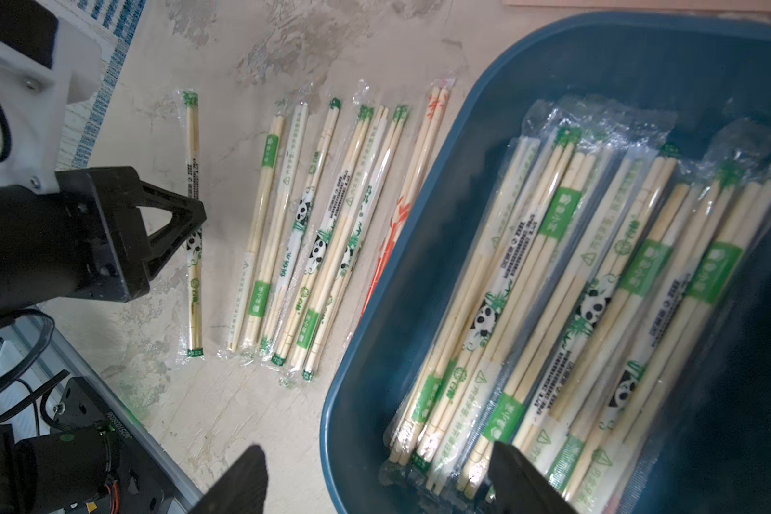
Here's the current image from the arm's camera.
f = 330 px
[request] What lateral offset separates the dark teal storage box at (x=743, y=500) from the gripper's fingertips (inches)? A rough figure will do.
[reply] right 5 inches
